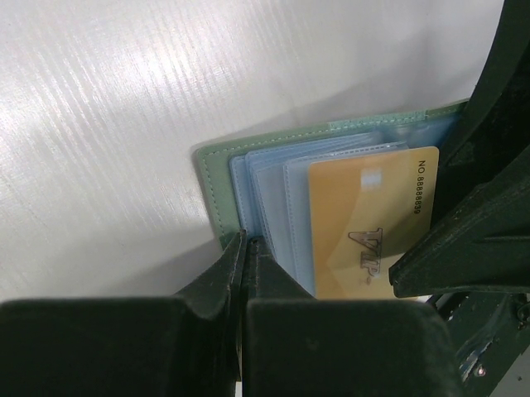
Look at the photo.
> If the camera had to face the card at [373, 200] squarely, which way would it rotate, right or left?
A: right B: left
A
> Which vertical rule-of-thirds line is the card at [373, 200] farther from: right or left?
A: right B: left
B
